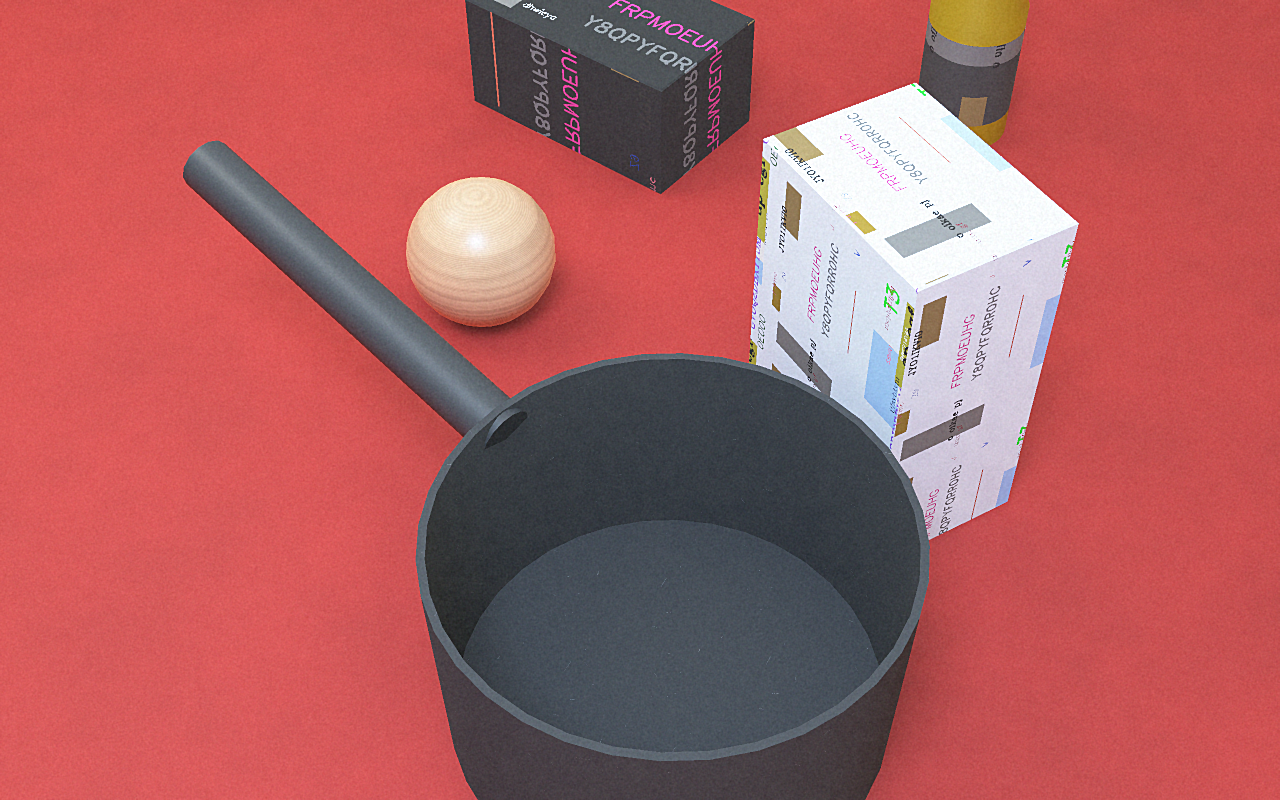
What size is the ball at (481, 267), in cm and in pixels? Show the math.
True size ≈ 6.5 cm
Edge pixels: (481, 177), (481, 326)
Apparent size = 326 − 177 = 149 px
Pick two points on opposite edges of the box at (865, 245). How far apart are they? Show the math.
True size ≈ 14.6 cm
Edge pixels: (763, 144), (1030, 407)
Apparent size = √((1030 − 763)² + (407 − 144)²) = 375 px
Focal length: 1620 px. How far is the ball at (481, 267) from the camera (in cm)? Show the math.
Depth = focal length × true size / apparent size = 1620 × 6.5 / 149 = 70.7 cm
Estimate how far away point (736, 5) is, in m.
0.916
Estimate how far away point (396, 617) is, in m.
0.630
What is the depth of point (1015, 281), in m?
0.561
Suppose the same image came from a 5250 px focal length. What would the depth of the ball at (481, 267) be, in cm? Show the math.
Depth = focal length × true size / apparent size = 5250 × 6.5 / 149 = 229.0 cm
